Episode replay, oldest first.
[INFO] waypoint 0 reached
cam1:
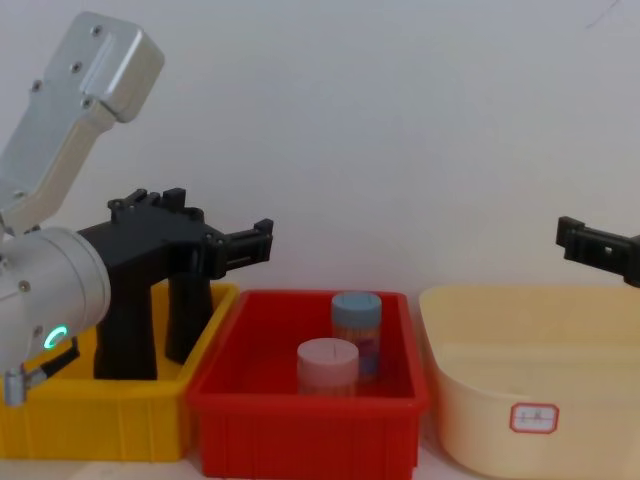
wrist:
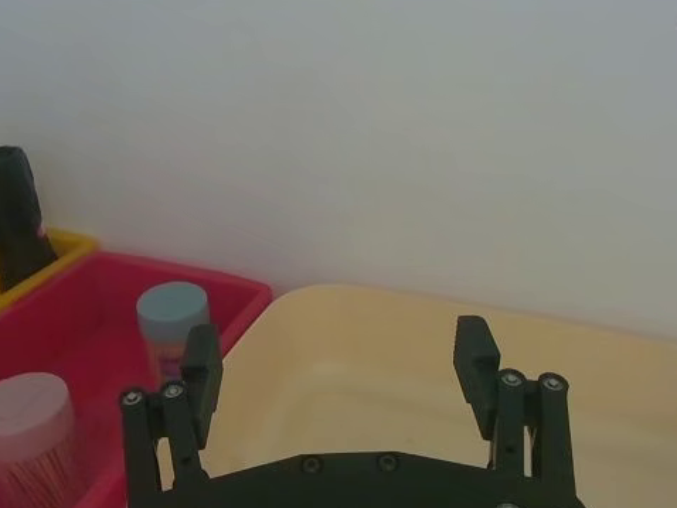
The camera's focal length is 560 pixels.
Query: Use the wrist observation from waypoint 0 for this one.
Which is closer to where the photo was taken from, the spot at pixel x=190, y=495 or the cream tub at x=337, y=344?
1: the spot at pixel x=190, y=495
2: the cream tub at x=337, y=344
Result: 1
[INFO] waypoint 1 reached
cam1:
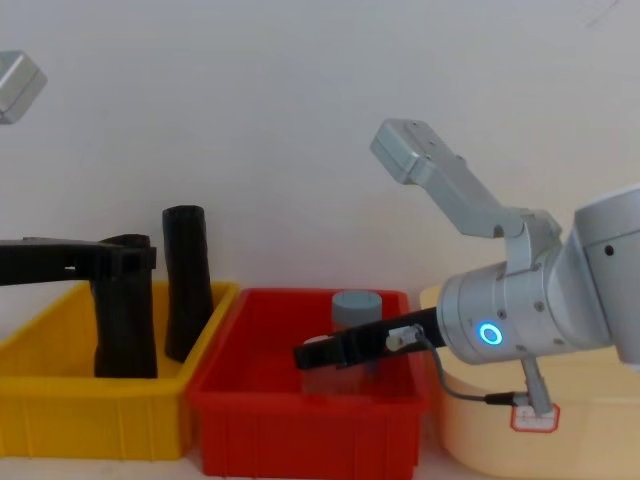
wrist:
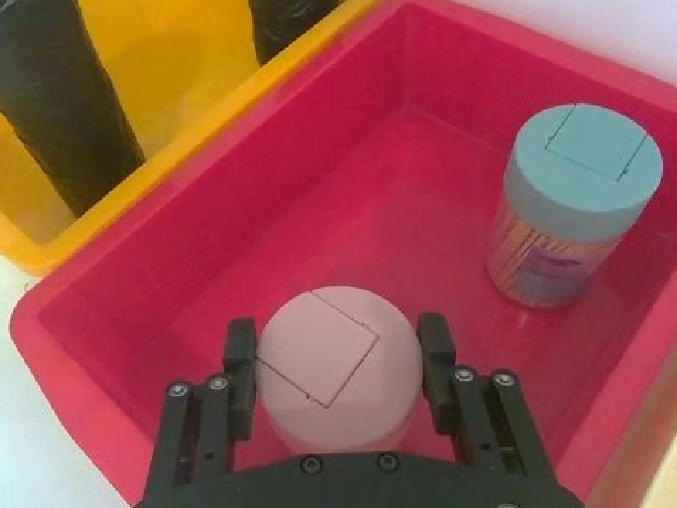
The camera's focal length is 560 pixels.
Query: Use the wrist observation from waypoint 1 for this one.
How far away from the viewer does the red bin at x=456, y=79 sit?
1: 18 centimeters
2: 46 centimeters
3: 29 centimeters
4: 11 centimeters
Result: 3
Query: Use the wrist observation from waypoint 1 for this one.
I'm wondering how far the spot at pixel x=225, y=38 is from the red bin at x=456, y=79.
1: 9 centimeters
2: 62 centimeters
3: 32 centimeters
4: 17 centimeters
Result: 4
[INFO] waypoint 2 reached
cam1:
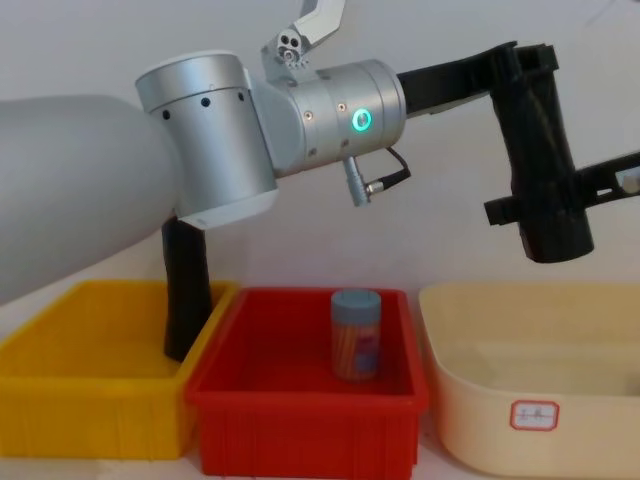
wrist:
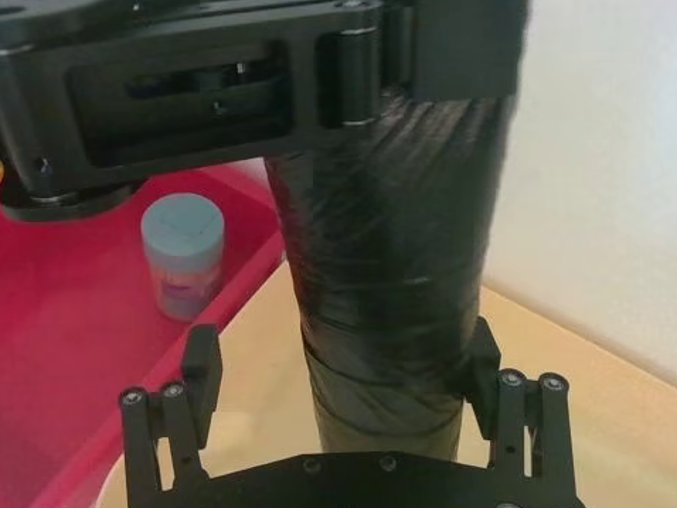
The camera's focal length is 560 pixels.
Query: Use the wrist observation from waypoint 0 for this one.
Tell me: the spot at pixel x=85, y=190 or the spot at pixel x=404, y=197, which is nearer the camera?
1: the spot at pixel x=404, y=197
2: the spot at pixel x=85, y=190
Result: 1
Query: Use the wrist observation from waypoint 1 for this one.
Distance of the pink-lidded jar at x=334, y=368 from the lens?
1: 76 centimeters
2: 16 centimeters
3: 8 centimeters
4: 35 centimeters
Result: 2
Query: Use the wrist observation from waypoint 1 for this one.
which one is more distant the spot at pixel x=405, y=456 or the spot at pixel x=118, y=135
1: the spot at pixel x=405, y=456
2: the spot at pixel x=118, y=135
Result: 2
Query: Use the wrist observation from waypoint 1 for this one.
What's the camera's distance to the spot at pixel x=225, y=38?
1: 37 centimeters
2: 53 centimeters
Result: 1
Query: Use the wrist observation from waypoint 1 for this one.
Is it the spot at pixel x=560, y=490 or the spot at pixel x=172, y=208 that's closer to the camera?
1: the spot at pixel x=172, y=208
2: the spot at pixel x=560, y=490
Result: 2
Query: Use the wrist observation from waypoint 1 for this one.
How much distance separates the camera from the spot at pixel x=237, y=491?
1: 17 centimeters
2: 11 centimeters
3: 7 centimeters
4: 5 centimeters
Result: 2
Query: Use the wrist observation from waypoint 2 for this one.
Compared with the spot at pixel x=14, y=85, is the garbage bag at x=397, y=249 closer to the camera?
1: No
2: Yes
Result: 1
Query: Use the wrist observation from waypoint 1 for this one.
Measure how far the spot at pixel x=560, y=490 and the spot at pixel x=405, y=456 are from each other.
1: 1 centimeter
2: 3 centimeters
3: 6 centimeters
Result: 2
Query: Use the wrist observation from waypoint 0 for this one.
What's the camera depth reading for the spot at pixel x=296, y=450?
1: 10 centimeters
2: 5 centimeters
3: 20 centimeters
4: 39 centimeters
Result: 4
